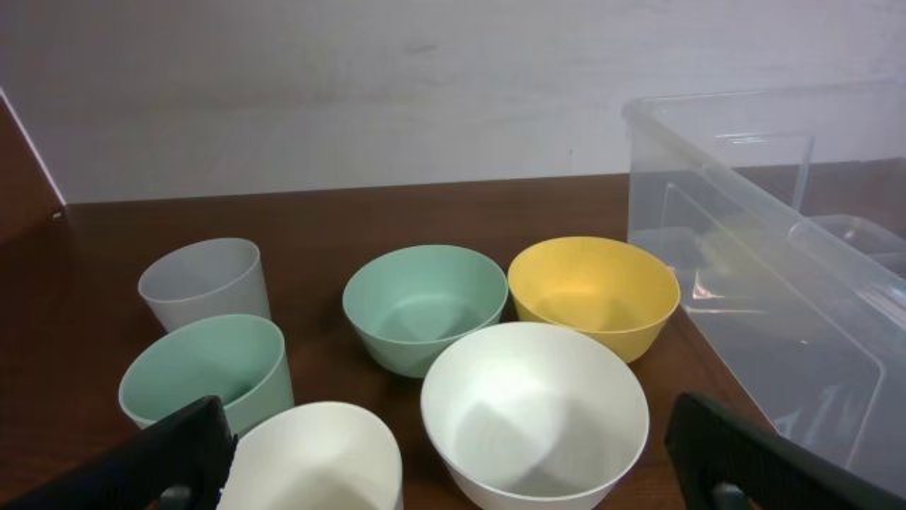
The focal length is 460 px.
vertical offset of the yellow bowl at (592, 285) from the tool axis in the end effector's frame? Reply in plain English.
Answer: The gripper should go 12.1 cm down.
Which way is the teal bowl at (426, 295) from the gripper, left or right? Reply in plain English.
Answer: Confirmed: left.
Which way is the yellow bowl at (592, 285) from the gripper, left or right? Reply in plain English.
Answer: Right, no doubt.
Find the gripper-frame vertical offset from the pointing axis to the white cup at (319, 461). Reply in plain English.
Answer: In gripper coordinates, the vertical correction needed to align with the white cup at (319, 461) is 13.0 cm down.
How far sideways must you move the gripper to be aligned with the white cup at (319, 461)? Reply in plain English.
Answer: Close to 7.1 cm left.
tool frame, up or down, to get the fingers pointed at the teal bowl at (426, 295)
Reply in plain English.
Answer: To aim directly at the teal bowl at (426, 295), the end effector must shift, in its own frame, down.
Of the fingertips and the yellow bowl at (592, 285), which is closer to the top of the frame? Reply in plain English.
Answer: The yellow bowl at (592, 285) is nearer the top of the frame than the fingertips.
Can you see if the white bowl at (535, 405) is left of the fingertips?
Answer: no
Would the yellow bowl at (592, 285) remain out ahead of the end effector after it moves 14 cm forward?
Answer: yes
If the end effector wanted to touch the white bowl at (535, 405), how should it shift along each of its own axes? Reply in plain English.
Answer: The gripper should go 5.0 cm right, 13.6 cm down and 14.4 cm forward.
